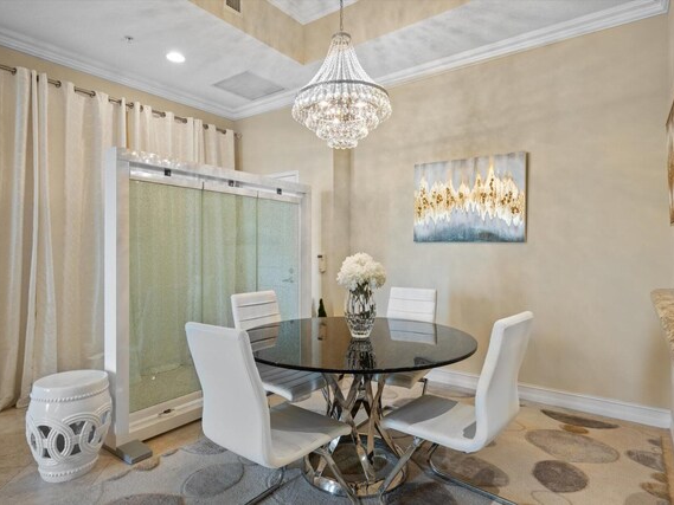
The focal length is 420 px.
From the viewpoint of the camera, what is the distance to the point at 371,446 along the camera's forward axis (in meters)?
2.15

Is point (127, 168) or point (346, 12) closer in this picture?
point (127, 168)

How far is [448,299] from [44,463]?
3.11 m

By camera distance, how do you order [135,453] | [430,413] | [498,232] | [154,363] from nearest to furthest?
[430,413]
[135,453]
[154,363]
[498,232]

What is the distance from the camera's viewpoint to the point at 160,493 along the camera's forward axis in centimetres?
211

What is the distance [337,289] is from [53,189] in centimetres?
275

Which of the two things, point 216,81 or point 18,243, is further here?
point 216,81

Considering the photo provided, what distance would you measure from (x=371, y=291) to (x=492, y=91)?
7.66 feet

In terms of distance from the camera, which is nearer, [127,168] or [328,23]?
[127,168]

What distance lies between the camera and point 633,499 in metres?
2.05

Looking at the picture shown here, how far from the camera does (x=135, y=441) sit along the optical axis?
2.64 meters

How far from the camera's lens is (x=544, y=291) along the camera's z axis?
3376mm

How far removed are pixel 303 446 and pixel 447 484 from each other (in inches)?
36.3

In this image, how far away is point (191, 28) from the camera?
3.25m

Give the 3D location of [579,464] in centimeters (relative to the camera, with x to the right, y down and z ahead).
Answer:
(137, 120, 238)

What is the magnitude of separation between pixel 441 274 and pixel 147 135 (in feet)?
10.4

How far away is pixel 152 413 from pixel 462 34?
144 inches

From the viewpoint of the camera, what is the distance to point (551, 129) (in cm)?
333

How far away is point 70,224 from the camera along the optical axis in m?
3.60

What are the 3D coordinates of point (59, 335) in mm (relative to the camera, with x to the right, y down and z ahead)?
(-2320, 694, 3533)

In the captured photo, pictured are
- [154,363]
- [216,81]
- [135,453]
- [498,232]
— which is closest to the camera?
[135,453]

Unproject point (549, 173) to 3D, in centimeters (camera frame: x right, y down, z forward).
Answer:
(169, -63, 336)

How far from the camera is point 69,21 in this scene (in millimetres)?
3173
